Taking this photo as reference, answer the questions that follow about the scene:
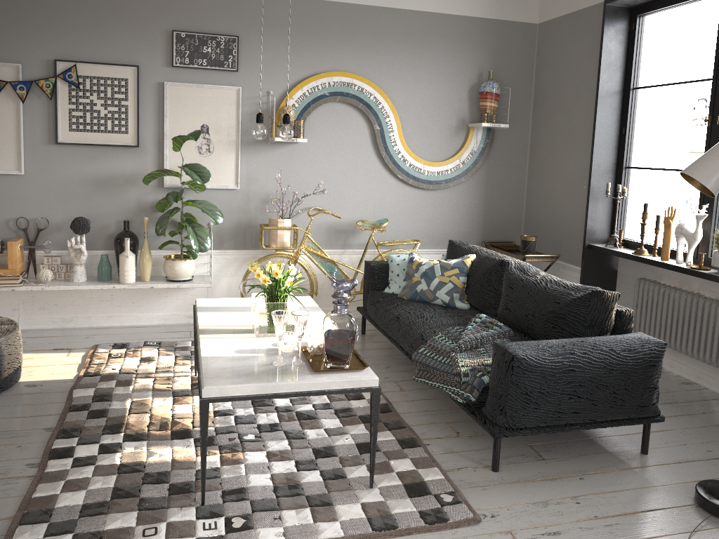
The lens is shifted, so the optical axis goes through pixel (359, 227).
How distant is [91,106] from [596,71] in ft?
12.5

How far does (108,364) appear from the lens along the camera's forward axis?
3.95 m

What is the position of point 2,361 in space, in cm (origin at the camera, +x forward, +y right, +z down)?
(342, -197, 74)

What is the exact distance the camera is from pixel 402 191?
5.38 m

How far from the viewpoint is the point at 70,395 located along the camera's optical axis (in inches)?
136

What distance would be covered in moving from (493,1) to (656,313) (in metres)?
2.91

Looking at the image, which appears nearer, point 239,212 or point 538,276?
point 538,276

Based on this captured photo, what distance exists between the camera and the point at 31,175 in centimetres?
457

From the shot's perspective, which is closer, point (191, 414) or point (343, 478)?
point (343, 478)

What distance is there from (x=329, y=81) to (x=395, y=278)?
5.60 ft

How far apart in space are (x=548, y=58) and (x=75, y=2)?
3792mm

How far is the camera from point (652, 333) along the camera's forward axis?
440cm

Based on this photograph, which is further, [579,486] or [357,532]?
[579,486]

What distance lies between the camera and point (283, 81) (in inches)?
196

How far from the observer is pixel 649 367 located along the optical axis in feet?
9.61

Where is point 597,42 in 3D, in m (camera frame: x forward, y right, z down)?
(4.73, 1.81, -1.41)

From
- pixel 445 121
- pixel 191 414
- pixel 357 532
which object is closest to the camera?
pixel 357 532

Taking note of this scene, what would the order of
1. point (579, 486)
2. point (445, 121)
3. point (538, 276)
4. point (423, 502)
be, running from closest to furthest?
point (423, 502)
point (579, 486)
point (538, 276)
point (445, 121)

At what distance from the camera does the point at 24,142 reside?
453cm

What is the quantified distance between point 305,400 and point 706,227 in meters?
2.75

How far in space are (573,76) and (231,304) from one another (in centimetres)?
329

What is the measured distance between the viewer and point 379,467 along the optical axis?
2846mm

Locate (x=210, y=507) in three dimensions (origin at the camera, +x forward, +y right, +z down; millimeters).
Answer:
(2435, -585, 1098)
